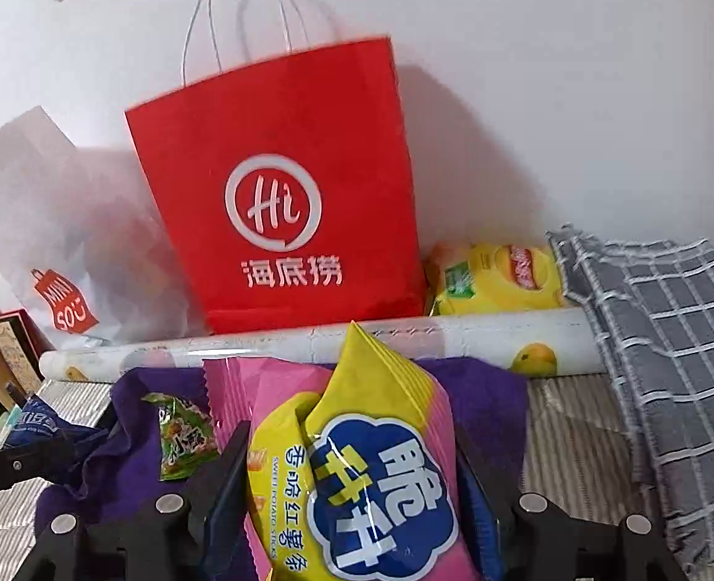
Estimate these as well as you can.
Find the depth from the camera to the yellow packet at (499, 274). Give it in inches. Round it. 14 inches
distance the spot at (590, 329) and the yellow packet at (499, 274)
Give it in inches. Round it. 4 inches
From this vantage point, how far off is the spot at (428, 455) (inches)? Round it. 3 inches
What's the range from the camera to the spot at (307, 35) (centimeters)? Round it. 31 centimeters
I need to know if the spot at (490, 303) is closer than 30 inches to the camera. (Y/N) Y
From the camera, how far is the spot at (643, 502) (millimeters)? 175 millimeters
